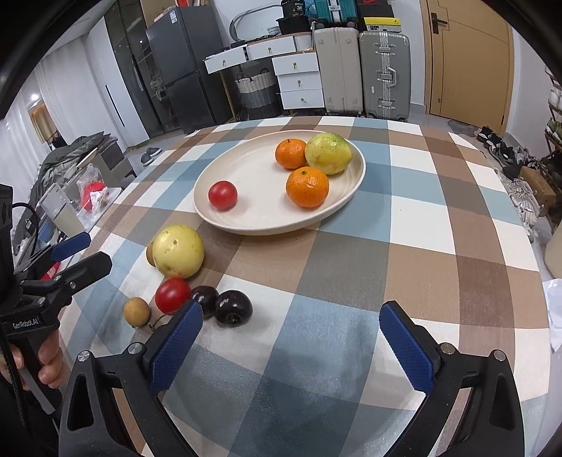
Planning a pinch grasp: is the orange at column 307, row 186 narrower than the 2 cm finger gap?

Nope.

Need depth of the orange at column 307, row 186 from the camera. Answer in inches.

8.0 in or so.

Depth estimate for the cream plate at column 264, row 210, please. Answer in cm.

Its depth is about 23.9 cm.

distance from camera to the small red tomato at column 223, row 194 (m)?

That's 0.233 m.

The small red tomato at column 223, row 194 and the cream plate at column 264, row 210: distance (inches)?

My estimate is 2.0 in.

